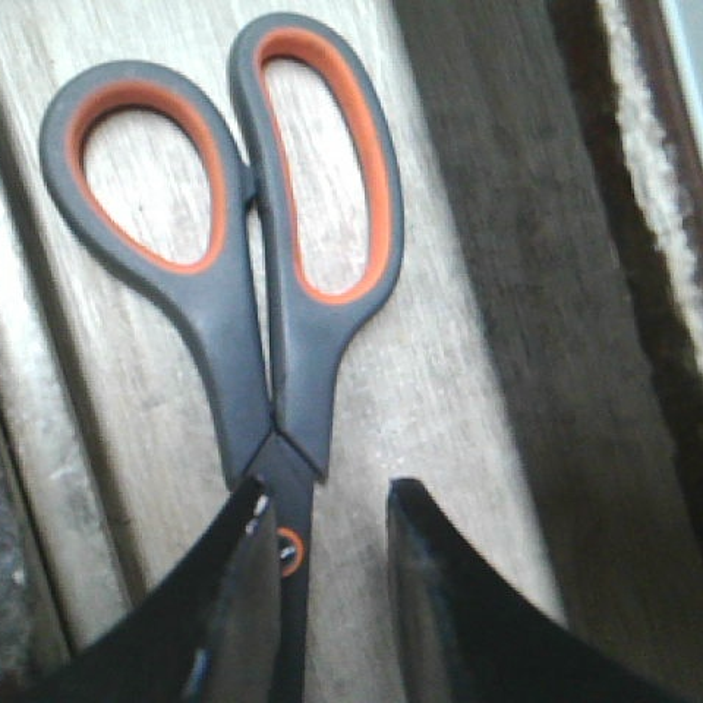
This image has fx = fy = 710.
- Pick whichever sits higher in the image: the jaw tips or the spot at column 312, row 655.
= the jaw tips
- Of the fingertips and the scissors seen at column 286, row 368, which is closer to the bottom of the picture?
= the fingertips
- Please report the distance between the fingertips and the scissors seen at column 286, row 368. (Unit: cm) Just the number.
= 4.8
